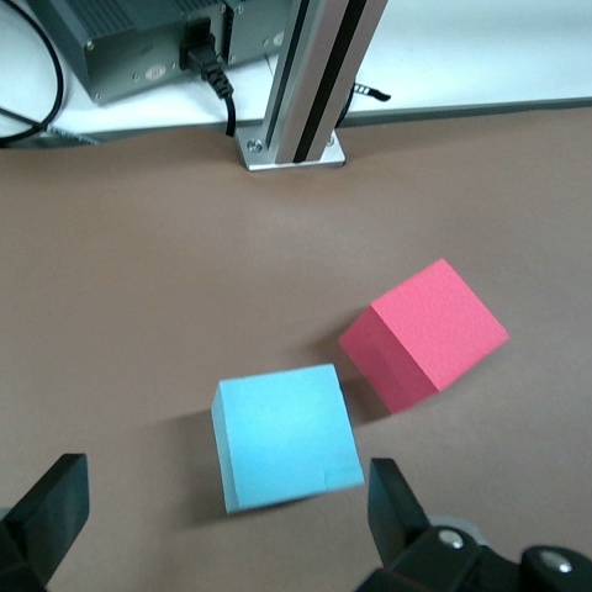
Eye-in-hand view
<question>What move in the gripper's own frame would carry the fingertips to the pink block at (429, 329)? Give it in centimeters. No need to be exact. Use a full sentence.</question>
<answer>The hand-frame displacement from the fingertips to the pink block at (429, 329) is 10 centimeters to the right, 4 centimeters up and 10 centimeters forward.</answer>
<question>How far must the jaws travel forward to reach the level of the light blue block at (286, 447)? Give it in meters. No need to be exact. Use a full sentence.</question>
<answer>The approach depth from the fingertips to the light blue block at (286, 447) is about 0.06 meters.</answer>
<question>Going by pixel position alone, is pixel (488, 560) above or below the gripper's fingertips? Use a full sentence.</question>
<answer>In the image, pixel (488, 560) is below the gripper's fingertips.</answer>
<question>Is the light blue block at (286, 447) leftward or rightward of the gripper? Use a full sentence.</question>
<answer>Measured against the claw, the light blue block at (286, 447) lies right.</answer>
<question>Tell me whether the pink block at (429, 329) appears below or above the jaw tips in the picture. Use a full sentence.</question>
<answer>In the picture, the pink block at (429, 329) is above the jaw tips.</answer>
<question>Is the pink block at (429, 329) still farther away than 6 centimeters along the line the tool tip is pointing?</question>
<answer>yes</answer>
